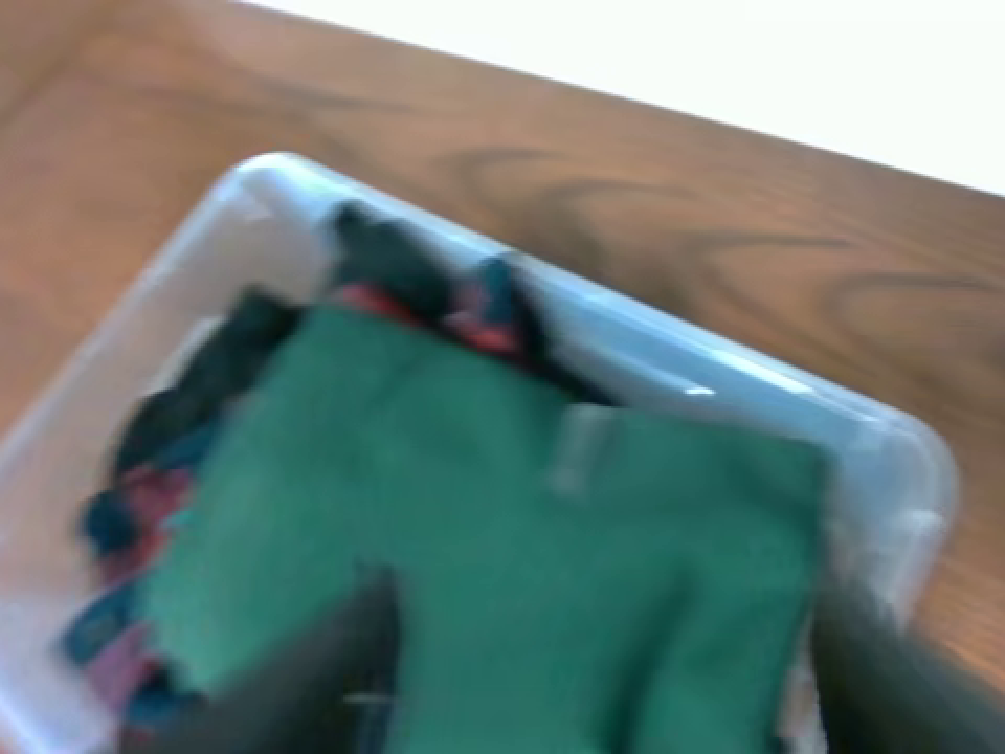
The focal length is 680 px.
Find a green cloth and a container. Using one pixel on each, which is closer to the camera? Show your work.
Green cloth: at (604, 585), depth ≈ 24.3 cm
Container: at (17, 583), depth ≈ 32.9 cm
Depths: 24.3 < 32.9
Closer to the camera: green cloth
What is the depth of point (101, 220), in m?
0.589
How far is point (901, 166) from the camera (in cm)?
44.0
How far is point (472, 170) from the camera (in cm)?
51.9
